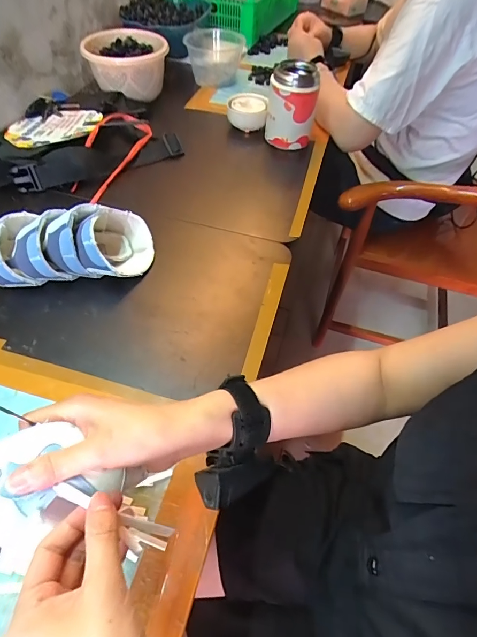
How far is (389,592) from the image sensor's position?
9.48 inches

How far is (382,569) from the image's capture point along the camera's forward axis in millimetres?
250

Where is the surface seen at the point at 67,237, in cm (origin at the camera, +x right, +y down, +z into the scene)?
(-21.4, -10.0, 45.8)

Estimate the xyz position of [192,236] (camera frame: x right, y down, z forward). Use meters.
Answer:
(-0.073, -0.128, 0.576)

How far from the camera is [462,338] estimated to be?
29.6 centimetres

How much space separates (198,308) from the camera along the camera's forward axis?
0.495 meters

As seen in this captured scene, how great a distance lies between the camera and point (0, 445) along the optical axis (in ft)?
0.847

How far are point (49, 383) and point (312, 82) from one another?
27.77 inches

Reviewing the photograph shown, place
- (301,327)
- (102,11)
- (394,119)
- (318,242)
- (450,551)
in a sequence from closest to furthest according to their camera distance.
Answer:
(450,551), (394,119), (102,11), (301,327), (318,242)

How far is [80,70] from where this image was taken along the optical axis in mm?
852

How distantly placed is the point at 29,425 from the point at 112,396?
0.154 m

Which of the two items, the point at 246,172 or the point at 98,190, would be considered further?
the point at 246,172

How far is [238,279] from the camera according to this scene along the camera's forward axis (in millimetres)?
525

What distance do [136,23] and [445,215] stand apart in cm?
101.1

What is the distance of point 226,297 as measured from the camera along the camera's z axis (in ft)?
1.658

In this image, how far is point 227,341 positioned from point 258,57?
105.1 cm

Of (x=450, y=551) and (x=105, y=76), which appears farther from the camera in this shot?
(x=105, y=76)

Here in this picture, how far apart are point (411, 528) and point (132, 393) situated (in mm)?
301

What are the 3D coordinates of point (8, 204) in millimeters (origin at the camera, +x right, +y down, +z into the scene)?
(-387, -191, 616)

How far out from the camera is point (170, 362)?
0.446 m

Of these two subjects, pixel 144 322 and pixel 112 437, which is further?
pixel 144 322

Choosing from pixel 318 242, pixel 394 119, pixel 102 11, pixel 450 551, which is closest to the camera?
pixel 450 551

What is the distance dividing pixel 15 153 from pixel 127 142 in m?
0.220
